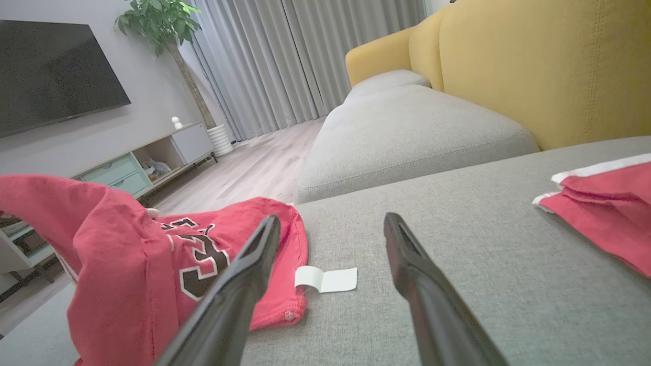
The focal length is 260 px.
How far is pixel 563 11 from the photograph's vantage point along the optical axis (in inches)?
16.87

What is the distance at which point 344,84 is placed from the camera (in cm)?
353.9

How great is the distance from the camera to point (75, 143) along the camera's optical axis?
2036 mm

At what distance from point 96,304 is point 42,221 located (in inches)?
4.39

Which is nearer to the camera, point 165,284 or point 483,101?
point 165,284

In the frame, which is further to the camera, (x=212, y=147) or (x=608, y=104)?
(x=212, y=147)

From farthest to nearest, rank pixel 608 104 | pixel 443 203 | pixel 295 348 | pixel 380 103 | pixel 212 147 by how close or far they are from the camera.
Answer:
pixel 212 147
pixel 380 103
pixel 608 104
pixel 443 203
pixel 295 348

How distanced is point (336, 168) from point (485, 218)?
16.04 inches

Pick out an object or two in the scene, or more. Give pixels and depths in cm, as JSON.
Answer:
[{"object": "jersey", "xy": [150, 264], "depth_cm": 19.5}]

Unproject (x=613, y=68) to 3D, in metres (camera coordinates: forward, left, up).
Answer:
(0.390, -0.458, 0.185)

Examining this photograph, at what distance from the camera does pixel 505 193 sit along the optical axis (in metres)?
0.283

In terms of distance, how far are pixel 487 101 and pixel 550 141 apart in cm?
35.1

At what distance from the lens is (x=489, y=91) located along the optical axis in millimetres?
796

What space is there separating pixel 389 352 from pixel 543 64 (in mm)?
624

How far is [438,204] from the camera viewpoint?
0.302m

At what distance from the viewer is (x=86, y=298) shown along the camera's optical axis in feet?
0.532

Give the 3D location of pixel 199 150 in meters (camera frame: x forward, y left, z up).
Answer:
(2.840, 1.367, 0.347)

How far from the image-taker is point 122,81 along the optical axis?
2.539 metres
